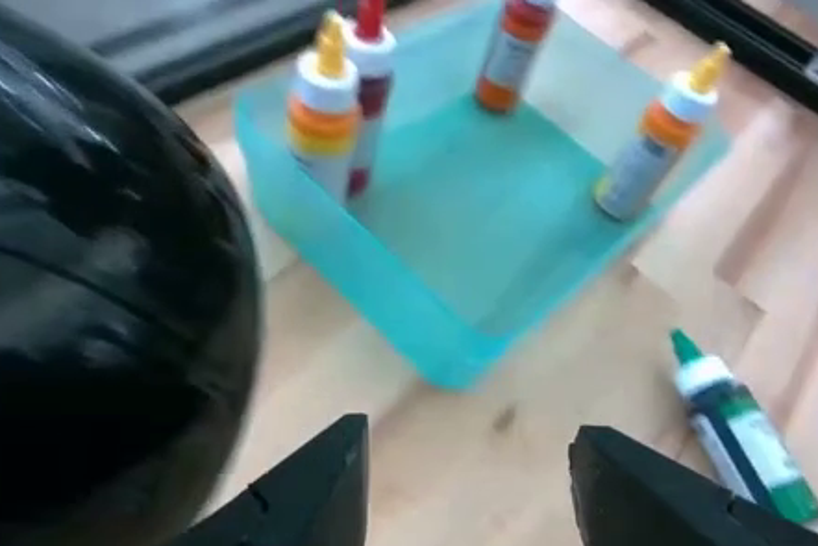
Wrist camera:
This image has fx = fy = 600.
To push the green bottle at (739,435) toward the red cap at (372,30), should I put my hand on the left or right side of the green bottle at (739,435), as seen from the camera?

right

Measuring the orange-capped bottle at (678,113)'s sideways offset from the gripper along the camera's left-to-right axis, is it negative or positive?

positive

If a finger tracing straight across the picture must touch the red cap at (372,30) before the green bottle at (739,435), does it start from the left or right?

left

